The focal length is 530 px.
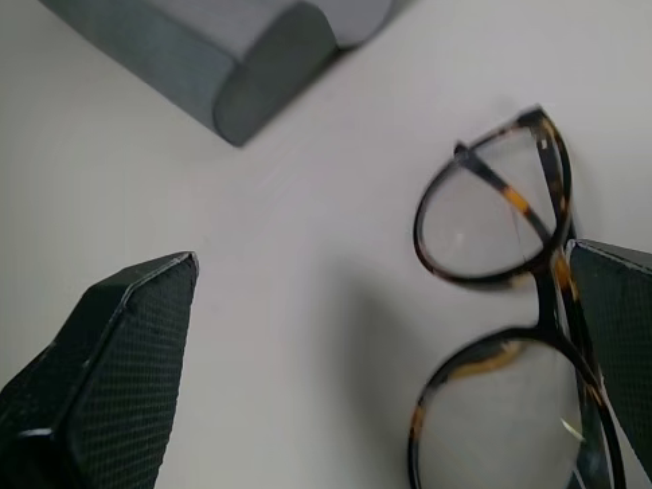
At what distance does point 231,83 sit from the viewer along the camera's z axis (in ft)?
0.57

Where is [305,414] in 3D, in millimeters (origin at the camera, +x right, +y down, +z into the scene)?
(-5, 44, 138)

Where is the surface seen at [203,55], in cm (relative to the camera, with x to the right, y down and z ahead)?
(-4.1, -6.3, 17.7)

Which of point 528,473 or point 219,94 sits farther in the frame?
point 219,94

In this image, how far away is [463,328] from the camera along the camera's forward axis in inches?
5.66

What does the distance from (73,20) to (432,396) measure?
207 mm

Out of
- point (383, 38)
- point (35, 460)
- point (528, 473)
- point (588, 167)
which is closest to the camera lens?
point (35, 460)

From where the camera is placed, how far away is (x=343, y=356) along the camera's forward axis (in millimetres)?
145

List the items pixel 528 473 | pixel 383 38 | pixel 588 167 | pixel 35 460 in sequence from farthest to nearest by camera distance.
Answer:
pixel 383 38, pixel 588 167, pixel 528 473, pixel 35 460

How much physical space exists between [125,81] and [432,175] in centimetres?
14.1

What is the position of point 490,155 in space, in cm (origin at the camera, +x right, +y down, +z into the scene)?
(5.2, -2.8, 16.8)

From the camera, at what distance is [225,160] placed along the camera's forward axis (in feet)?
0.63

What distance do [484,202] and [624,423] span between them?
8.9cm

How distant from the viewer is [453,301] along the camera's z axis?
0.15 metres

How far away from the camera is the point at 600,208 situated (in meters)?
0.15

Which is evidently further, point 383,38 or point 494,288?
point 383,38

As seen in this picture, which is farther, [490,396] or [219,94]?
[219,94]

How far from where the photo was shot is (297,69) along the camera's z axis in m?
0.19

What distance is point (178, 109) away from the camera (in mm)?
212

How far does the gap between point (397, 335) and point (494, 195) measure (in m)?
0.05

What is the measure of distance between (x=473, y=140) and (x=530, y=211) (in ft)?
0.10

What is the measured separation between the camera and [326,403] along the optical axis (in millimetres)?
139

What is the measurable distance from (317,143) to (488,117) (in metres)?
0.06
